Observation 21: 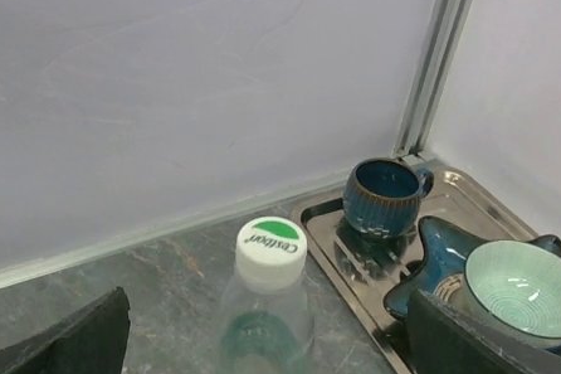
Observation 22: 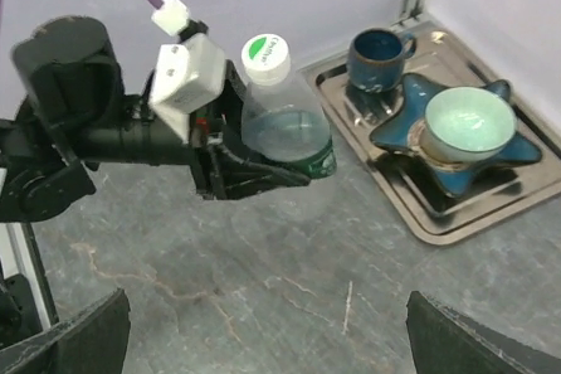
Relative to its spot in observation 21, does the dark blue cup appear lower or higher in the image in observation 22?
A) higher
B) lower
A) higher
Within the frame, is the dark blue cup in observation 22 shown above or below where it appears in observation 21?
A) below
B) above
B) above
